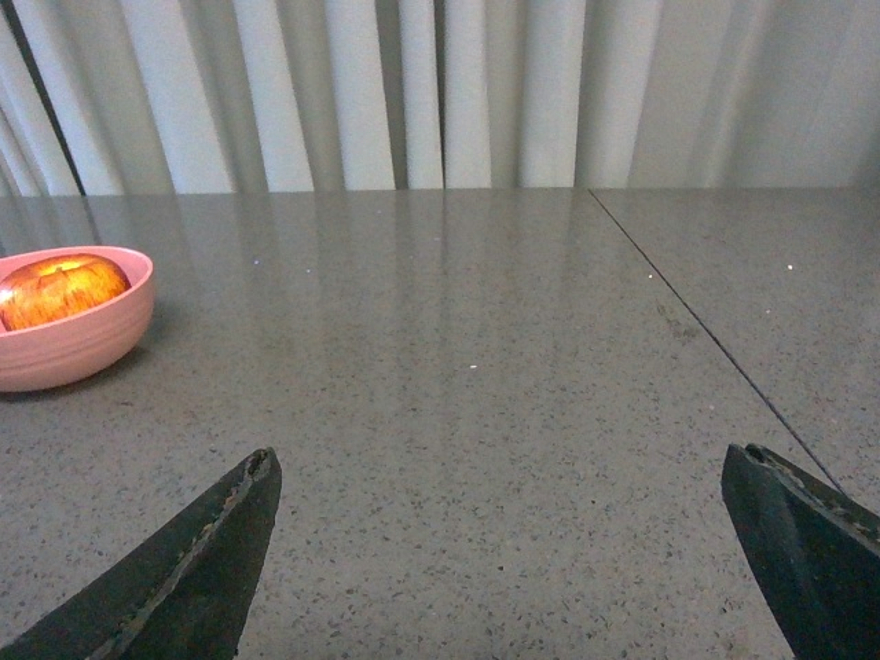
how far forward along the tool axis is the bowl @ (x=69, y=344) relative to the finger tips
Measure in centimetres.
18.6 cm
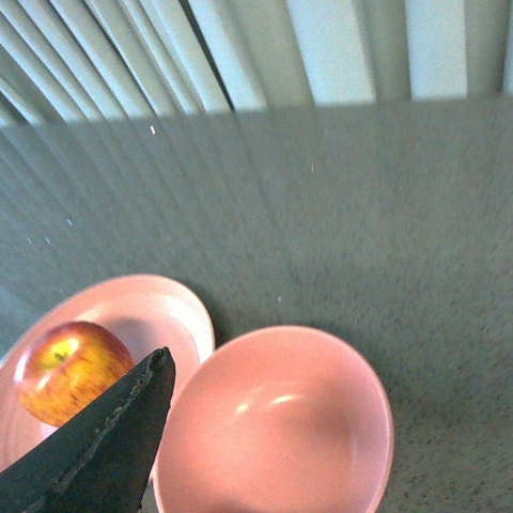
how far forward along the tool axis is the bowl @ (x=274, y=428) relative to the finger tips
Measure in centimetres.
11.8 cm
